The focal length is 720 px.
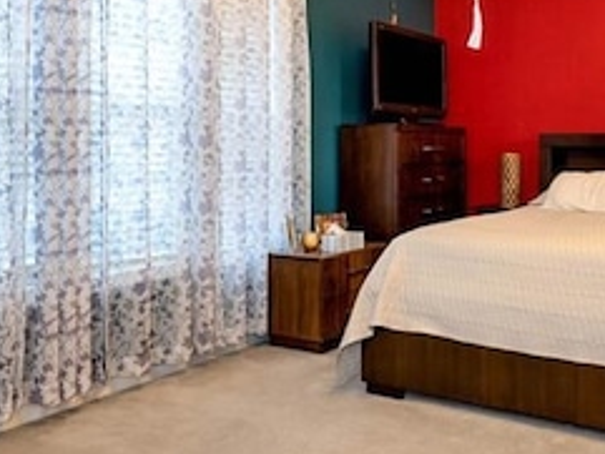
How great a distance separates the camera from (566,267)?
2.70 meters

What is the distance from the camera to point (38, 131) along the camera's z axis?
314 centimetres

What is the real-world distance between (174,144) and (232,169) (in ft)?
1.28

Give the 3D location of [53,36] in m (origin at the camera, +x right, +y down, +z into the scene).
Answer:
(-0.96, -0.78, 3.12)

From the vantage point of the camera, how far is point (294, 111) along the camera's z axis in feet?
14.0

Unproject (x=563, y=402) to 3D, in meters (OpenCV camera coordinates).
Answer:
(1.02, 0.69, 2.75)

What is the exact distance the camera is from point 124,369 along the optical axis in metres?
3.57

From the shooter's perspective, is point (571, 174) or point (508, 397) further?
point (571, 174)

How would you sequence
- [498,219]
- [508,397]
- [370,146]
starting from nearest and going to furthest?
1. [508,397]
2. [498,219]
3. [370,146]

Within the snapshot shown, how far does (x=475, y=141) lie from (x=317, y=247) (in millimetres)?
1911

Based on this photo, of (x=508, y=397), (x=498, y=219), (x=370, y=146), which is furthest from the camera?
(x=370, y=146)

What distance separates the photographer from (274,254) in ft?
13.6

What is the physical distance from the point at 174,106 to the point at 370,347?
4.91ft

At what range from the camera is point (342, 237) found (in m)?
4.17

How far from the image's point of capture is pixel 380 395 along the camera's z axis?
332 centimetres

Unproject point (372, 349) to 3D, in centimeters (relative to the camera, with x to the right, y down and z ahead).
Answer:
(33, 54, 331)

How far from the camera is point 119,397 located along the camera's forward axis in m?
3.54

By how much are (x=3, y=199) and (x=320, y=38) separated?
2189 mm

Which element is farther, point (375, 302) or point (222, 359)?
point (222, 359)

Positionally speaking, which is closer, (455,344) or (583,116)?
(455,344)

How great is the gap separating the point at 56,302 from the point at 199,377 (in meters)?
0.82

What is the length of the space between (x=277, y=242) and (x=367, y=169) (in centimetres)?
77

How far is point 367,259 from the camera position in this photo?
167 inches
